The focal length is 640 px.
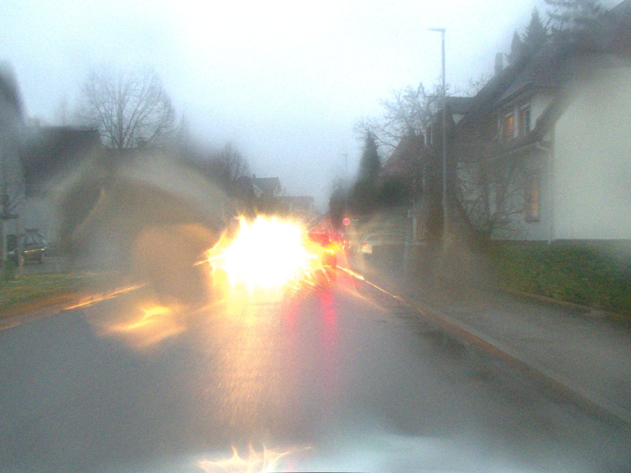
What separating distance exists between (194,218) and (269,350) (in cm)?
5720

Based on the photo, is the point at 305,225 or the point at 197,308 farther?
the point at 305,225

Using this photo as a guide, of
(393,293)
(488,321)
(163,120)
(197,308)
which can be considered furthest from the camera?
(163,120)

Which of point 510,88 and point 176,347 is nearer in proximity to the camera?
point 176,347

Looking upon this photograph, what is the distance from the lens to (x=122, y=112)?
1233 inches

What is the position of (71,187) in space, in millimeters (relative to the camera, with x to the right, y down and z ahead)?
(-16872, -3206, 43943)

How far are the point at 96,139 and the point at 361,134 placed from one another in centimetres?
2797

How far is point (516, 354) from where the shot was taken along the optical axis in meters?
7.78

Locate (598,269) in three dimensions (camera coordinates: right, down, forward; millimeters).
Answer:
(4975, 557, 11177)

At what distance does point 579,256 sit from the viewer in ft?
39.4

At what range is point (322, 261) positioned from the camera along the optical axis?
2004 centimetres

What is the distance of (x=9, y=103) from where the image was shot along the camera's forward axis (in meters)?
32.6

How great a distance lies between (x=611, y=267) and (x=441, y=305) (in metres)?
3.54

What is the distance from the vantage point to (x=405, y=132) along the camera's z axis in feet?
81.0

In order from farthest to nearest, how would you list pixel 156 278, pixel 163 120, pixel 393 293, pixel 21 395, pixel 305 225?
pixel 163 120, pixel 156 278, pixel 305 225, pixel 393 293, pixel 21 395

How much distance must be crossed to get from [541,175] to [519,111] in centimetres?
346

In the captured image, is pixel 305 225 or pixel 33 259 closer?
pixel 33 259

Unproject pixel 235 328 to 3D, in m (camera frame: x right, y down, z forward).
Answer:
(-1.29, 1.41, 10.26)

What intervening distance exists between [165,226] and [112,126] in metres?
44.1

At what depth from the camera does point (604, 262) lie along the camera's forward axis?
1099cm

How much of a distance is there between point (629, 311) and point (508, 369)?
3991 mm

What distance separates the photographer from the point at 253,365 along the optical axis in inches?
296

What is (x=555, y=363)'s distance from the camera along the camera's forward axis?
7084 mm
